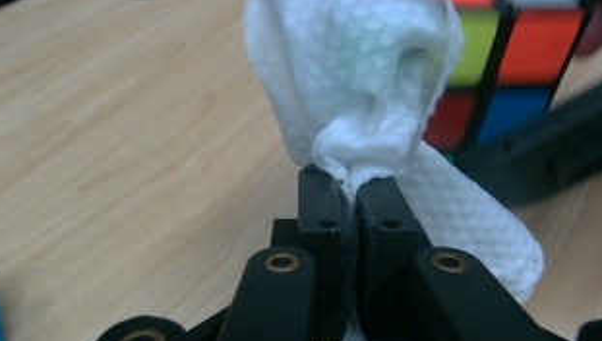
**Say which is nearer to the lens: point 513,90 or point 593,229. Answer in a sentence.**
Point 513,90 sits closer.

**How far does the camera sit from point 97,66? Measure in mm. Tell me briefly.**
Estimated at 309 millimetres.

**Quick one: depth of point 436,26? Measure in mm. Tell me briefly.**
Approximately 91 millimetres.

